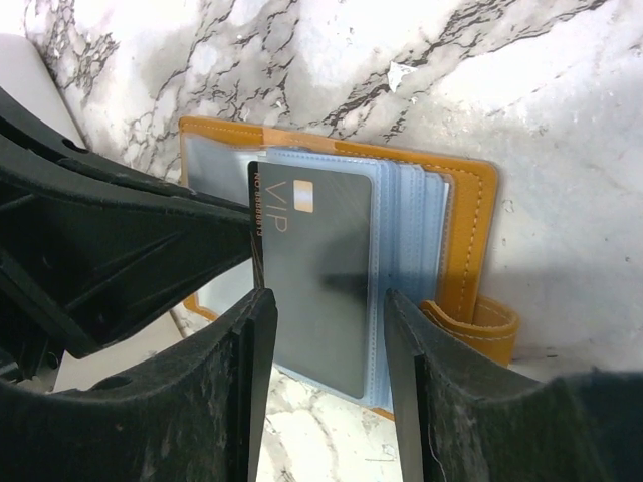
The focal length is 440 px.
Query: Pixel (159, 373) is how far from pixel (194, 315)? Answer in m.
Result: The estimated distance from pixel (159, 373) to pixel (194, 315) is 0.194 m.
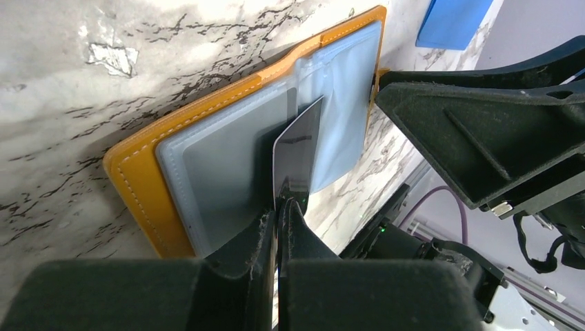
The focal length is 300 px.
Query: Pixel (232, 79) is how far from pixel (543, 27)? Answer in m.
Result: The estimated distance from pixel (232, 79) to pixel (543, 27) is 0.510 m.
